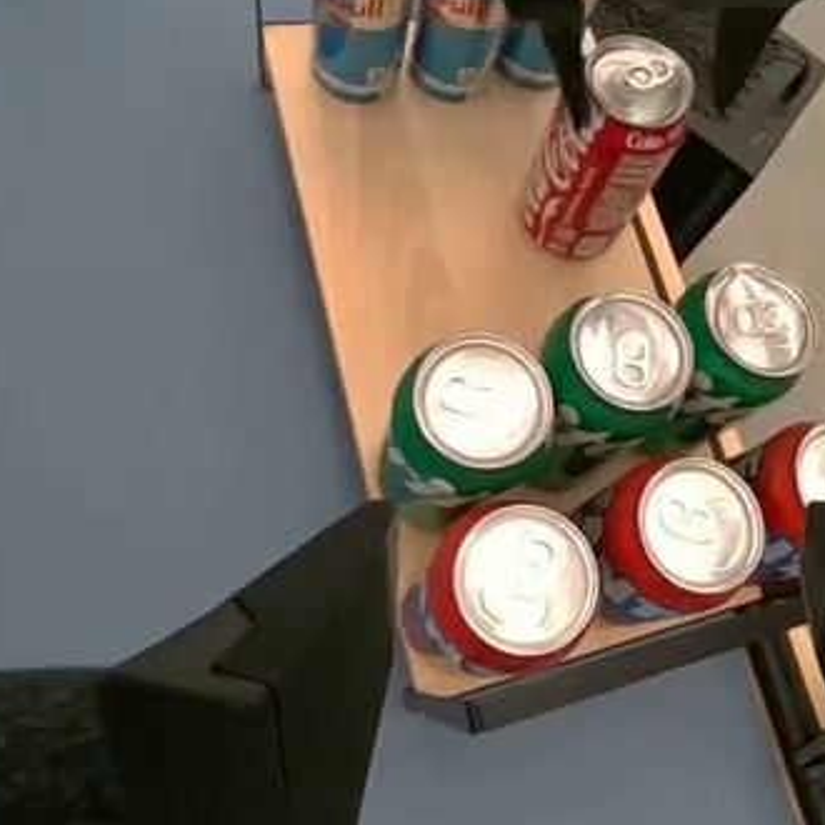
Prompt: What would you say the width of the red Coca-Cola can seen at (601, 163) is?
Response: I'd put it at 6.3 cm.

Prompt: please estimate depth for the green can seen at (616, 348)
Response: I'd say 33.8 cm.

Prompt: The length of the red Coca-Cola can seen at (601, 163) is what?
Response: Estimated 12.8 cm.

Prompt: Which one is less deep in the scene, the red Coca-Cola can seen at (601, 163) or the Coke can seen at (671, 526)?
Response: The closer one is the Coke can.

